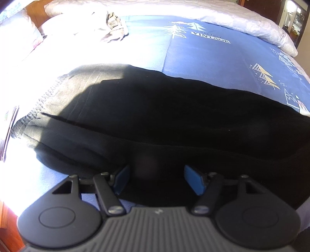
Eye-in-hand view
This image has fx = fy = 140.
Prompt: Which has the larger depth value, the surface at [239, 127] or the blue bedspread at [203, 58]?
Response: the blue bedspread at [203, 58]

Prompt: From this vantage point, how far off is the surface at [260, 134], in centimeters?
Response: 15.6 cm

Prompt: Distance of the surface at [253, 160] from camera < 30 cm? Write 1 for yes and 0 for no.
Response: 1

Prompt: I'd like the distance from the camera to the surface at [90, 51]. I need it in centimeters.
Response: 34.3 cm

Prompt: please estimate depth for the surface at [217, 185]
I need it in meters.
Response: 0.081 m

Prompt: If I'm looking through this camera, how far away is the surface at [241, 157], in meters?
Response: 0.140 m

